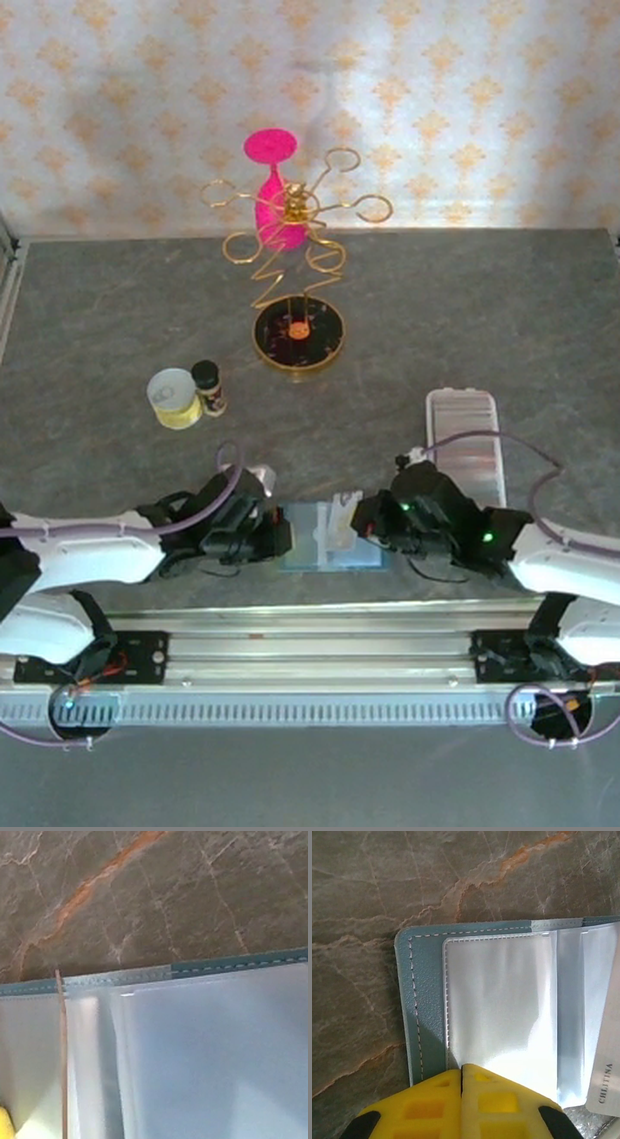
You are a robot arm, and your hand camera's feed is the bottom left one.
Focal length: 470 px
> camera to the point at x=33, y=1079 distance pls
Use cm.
Approximately 17.0cm
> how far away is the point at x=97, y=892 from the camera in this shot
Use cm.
Approximately 15.6cm
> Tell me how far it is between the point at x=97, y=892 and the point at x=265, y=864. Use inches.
Approximately 2.2in
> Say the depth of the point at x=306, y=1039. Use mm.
Approximately 116mm
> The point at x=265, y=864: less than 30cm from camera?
Yes
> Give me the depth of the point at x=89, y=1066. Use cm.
Approximately 15.2cm
